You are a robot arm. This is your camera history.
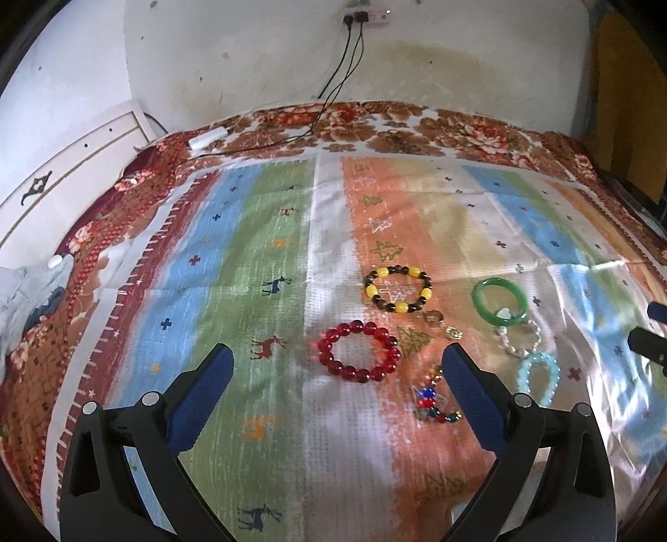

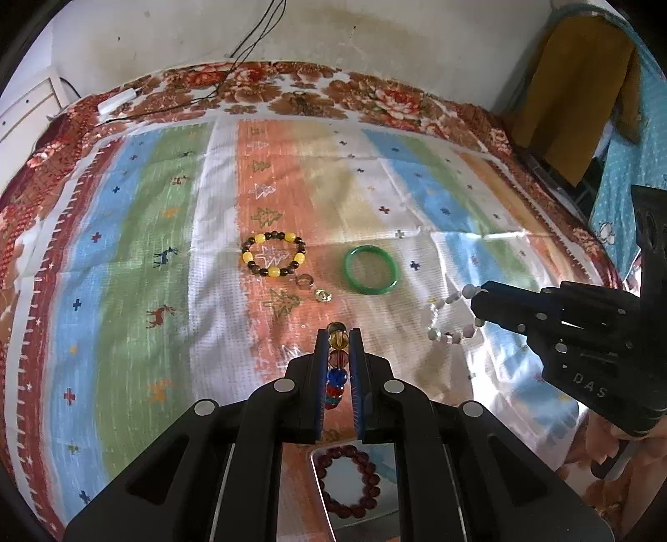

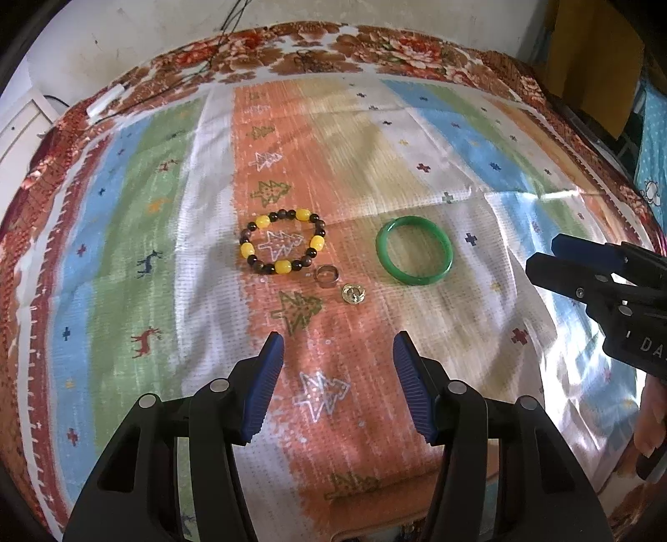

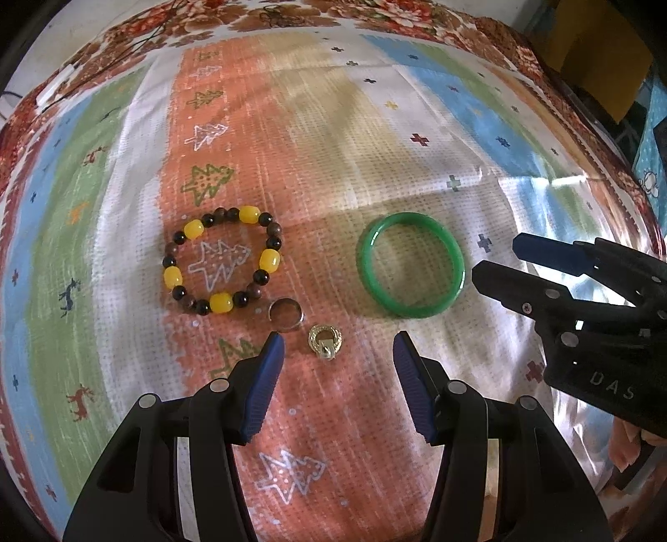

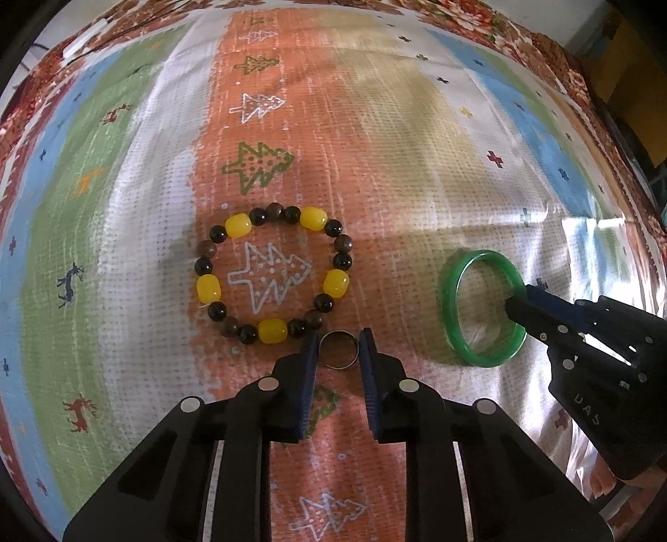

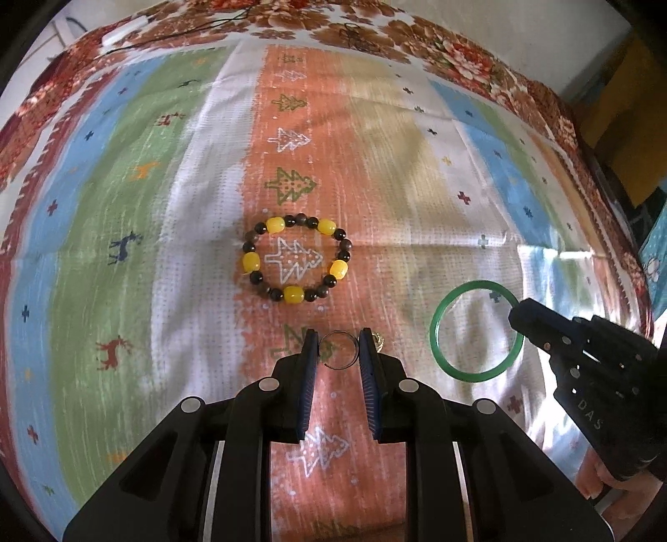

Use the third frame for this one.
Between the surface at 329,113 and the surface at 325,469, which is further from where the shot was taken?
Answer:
the surface at 329,113
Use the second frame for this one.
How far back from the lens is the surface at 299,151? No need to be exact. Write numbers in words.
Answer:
eighteen inches
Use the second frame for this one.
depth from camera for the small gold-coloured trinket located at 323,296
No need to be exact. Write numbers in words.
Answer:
twelve inches
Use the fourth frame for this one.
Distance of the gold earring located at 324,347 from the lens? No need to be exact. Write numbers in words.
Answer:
six inches
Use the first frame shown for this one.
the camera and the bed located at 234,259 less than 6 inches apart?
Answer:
no
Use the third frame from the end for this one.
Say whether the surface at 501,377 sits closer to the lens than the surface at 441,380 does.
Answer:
no
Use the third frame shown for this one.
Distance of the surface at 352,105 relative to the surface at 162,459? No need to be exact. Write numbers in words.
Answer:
nineteen inches
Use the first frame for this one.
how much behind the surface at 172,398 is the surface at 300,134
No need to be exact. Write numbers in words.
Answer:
twenty-five inches
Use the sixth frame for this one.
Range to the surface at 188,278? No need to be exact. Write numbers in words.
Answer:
six inches
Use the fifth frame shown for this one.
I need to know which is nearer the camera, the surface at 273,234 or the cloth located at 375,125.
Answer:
the surface at 273,234
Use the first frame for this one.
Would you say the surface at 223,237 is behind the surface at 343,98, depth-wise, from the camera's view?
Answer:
no
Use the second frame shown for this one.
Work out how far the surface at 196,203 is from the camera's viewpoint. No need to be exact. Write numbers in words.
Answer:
thirteen inches
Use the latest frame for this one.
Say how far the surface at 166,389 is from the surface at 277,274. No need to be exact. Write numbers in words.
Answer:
four inches
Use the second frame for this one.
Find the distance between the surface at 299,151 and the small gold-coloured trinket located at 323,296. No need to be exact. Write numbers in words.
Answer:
thirteen inches
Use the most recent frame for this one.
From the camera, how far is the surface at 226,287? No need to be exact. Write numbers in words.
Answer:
six inches
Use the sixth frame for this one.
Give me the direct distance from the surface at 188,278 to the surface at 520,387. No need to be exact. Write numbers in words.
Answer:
twelve inches
